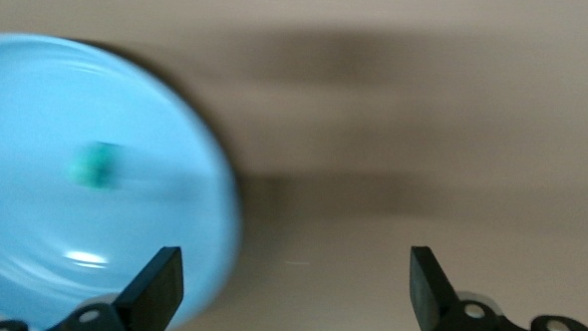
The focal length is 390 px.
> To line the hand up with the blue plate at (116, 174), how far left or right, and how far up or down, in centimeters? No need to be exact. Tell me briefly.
That's 12 cm left and 2 cm up.
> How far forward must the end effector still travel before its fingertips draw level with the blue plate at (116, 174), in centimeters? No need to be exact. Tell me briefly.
About 7 cm along the axis.
